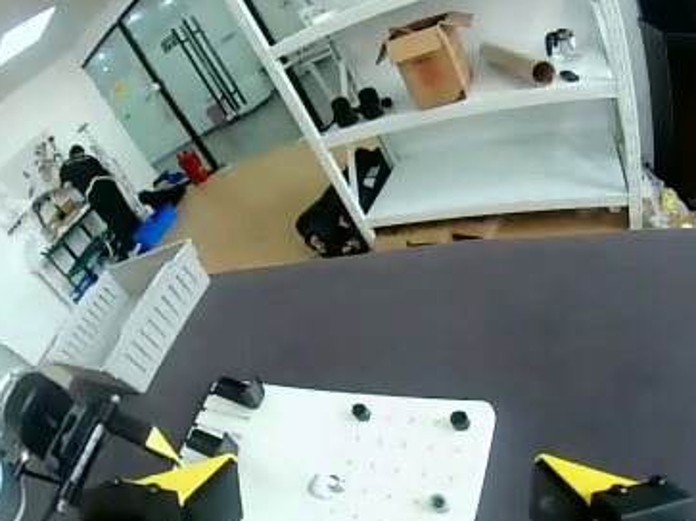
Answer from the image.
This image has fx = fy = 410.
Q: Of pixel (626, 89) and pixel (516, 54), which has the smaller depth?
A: pixel (626, 89)
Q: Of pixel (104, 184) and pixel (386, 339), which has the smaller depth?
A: pixel (386, 339)
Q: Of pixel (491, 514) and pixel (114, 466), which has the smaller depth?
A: pixel (491, 514)
